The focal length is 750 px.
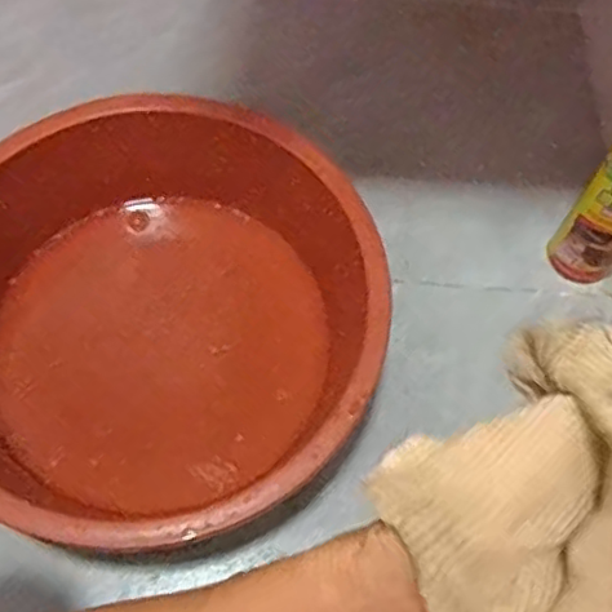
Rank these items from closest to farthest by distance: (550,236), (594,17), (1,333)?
(1,333) → (550,236) → (594,17)

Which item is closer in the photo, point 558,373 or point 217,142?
point 558,373

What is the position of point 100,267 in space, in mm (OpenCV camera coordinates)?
(-196, -38, 714)

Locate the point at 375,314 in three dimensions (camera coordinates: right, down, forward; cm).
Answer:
(5.6, 0.5, 60.8)

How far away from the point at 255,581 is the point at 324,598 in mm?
29

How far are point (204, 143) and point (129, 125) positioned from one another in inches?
2.86

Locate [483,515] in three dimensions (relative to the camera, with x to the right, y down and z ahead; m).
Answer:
(0.067, 0.079, 0.292)

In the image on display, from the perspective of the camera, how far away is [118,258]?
2.360 feet

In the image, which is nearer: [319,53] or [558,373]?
[558,373]

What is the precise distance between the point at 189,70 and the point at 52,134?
1.026 ft

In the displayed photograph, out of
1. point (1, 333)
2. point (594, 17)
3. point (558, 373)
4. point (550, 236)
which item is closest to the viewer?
point (558, 373)

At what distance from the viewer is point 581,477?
0.987ft

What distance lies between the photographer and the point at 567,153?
3.069ft

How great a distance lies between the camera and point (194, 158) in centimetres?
71.2

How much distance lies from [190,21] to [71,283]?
0.40 meters

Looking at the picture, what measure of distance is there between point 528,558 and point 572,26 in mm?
785

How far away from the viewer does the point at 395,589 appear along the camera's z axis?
29.9 centimetres

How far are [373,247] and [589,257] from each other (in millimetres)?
234

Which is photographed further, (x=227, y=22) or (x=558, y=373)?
(x=227, y=22)

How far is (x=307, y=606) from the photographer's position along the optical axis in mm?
300

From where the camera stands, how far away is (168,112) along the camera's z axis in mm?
680

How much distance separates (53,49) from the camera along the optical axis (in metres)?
0.90

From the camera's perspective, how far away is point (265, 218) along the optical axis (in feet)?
2.45
